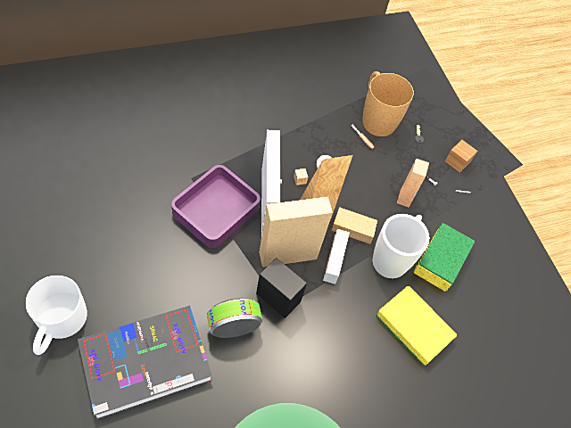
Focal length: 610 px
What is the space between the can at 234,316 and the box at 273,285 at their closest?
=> approximately 0.028 metres
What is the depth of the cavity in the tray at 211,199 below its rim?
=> approximately 0.026 metres
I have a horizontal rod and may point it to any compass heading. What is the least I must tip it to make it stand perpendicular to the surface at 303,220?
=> approximately 1 degree
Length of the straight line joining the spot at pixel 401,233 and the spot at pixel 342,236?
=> approximately 0.105 metres
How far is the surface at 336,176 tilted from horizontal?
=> approximately 90 degrees
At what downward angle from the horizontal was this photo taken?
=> approximately 58 degrees
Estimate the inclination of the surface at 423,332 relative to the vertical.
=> approximately 90 degrees
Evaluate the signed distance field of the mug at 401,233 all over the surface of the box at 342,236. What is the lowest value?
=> approximately 0.049 metres
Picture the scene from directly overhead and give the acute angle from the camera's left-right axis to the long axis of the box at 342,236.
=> approximately 75 degrees
